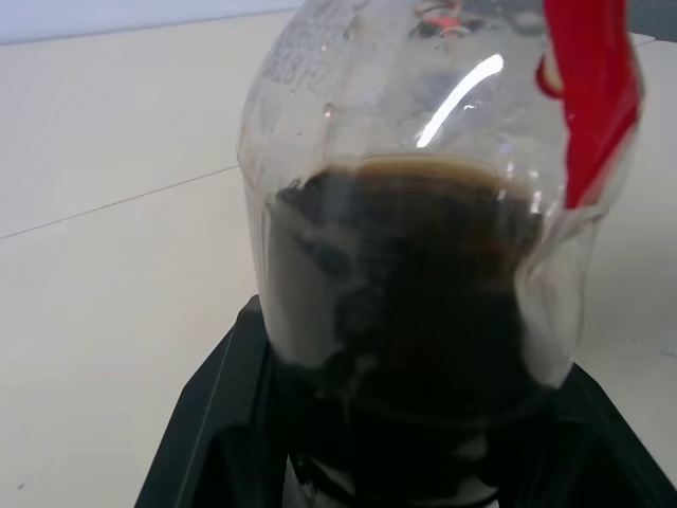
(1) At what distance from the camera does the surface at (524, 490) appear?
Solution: 69 mm.
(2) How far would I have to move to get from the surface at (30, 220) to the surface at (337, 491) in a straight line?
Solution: About 235 mm apart.
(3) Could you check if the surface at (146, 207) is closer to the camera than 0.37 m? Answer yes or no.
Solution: yes
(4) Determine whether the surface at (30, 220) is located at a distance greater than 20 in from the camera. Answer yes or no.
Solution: no
